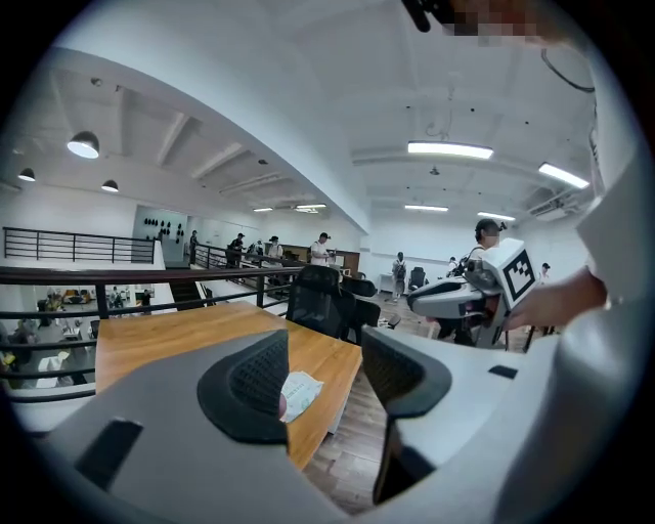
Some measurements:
> When you look at this photo, can you tell me which of the two, pixel [270, 176] or pixel [413, 236], is positioned farther away from the camera that took it?
Pixel [413, 236]
> How much farther off is pixel [409, 189] than pixel [272, 376] (meters)?
4.12 m
> Please identify which of pixel [290, 185] and pixel [352, 251] is nearest the camera.
Pixel [290, 185]
> If I drew a straight line from pixel [409, 189] to pixel [290, 185], how long would it be (meters)?
3.84 m
> Report the depth value at pixel [223, 230]. I need it in meters.
5.30 m
> I'd like to know the distance between pixel [413, 236] and pixel [272, 376]. I need it in meters.
6.08 m
